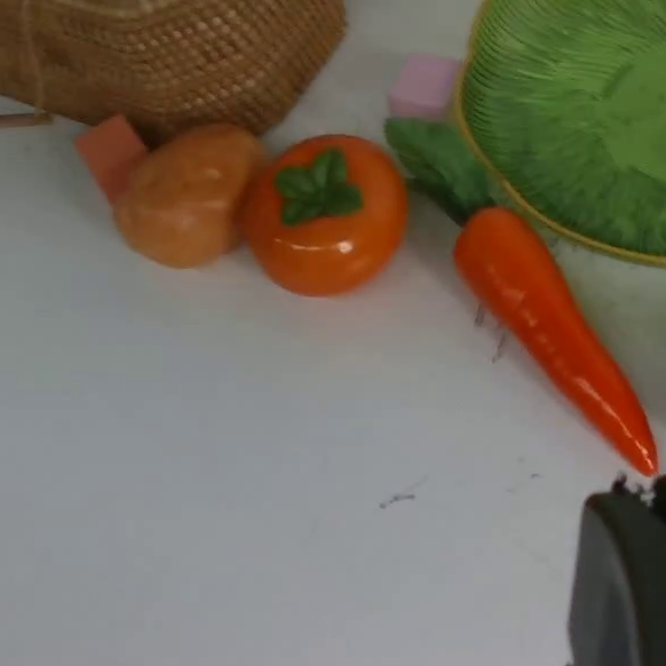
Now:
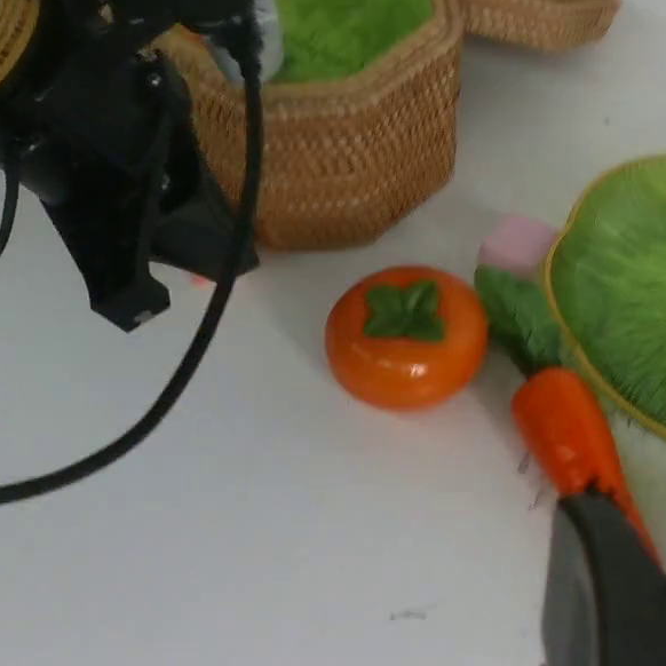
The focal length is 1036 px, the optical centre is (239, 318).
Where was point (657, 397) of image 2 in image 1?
[597, 212]
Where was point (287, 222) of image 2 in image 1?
[189, 122]
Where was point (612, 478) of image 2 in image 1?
[566, 311]
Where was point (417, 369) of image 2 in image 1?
[344, 245]
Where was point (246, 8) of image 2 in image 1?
moved
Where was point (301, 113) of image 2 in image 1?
[165, 1]
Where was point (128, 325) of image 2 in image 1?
moved
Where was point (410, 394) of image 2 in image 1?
[344, 273]
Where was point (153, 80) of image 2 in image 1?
moved
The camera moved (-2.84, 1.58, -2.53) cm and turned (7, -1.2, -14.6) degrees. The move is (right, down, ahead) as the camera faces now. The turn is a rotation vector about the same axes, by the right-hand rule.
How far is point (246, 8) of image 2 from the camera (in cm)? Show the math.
Same point in image 1: it moved, so can't triangulate
Depth by eye: about 37.2 cm
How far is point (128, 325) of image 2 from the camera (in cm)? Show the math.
Same point in image 1: it moved, so can't triangulate
Depth by eye: about 36.1 cm
